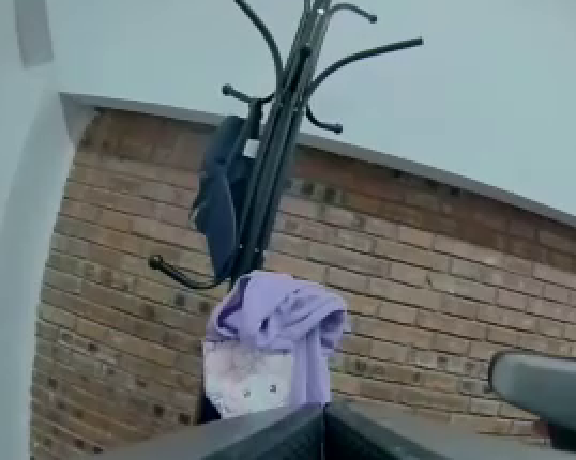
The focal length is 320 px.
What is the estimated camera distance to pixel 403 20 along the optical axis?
83.6 cm

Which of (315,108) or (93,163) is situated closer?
(315,108)

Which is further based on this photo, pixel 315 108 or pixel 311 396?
pixel 315 108

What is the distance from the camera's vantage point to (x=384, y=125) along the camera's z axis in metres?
0.797

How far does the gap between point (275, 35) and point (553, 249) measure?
1090 millimetres

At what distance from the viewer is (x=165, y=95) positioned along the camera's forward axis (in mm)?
833

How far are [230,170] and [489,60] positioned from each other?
86.4cm

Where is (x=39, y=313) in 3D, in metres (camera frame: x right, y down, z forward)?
(-0.830, 0.264, 0.921)

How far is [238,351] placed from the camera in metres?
0.412

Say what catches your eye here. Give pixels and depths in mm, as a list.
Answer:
- rack (296, 73): 433 mm
- lilac garment (275, 339): 399 mm

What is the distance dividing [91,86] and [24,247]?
522 mm

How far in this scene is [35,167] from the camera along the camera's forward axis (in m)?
0.848

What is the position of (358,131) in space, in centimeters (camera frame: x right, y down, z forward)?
(17.8, -25.4, 79.9)

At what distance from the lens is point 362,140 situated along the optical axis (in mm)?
796

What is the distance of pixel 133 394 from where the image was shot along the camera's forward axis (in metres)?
0.877

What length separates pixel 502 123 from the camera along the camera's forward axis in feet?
2.574

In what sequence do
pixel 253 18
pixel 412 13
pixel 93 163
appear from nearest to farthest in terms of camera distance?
pixel 253 18
pixel 412 13
pixel 93 163

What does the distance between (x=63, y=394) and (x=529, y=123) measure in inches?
66.47
